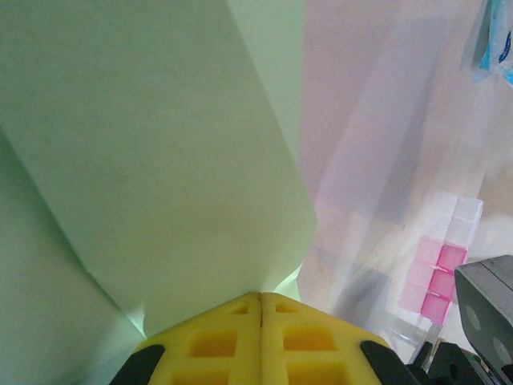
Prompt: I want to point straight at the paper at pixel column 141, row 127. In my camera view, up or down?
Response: up

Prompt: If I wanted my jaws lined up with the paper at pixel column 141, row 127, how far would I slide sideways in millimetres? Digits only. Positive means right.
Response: -22

